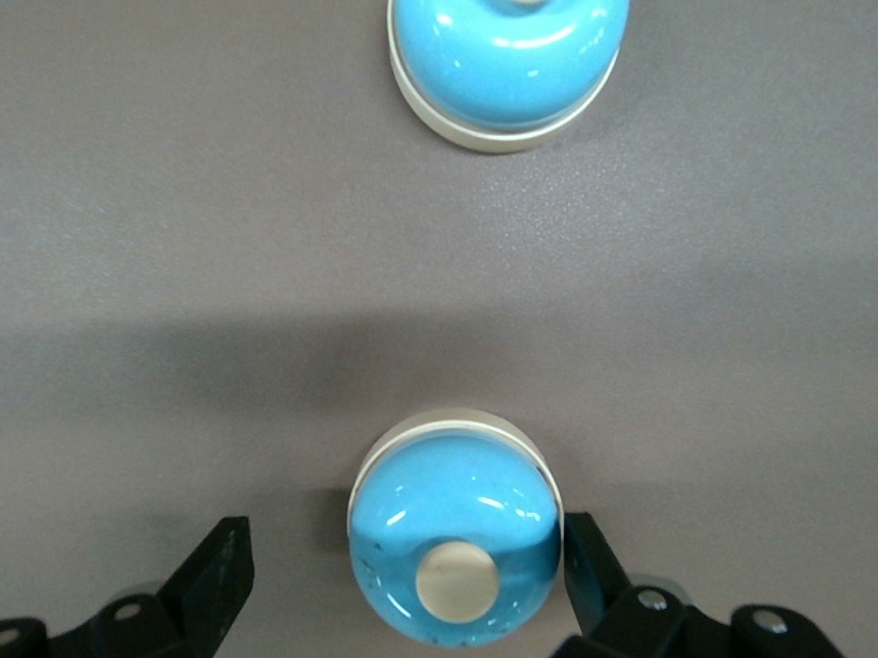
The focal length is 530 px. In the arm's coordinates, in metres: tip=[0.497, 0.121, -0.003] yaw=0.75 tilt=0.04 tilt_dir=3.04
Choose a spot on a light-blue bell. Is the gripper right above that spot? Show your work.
Light-blue bell: at (495, 74)
Spot straight below the gripper: (407, 524)
Gap right in the picture ≈ 0.025 m
Gap up in the picture ≈ 0.123 m
Picture right, in the arm's axes = (cos(yaw), sin(yaw)) = (cos(0.75), sin(0.75)) = (0.732, 0.682)
Picture up, in the arm's axes = (-sin(yaw), cos(yaw)) = (-0.682, 0.732)
Move = gap right × picture right + gap up × picture up = 0.025 × (0.732, 0.682) + 0.123 × (-0.682, 0.732) = (-0.066, 0.107) m
Goal = tip + move = (0.497, 0.121) + (-0.066, 0.107) = (0.431, 0.228) m
Length of the move = √((-0.066)² + 0.107²) = 0.126 m
Lined up (within 0.02 m)? 0.126 ≥ 0.02, so no
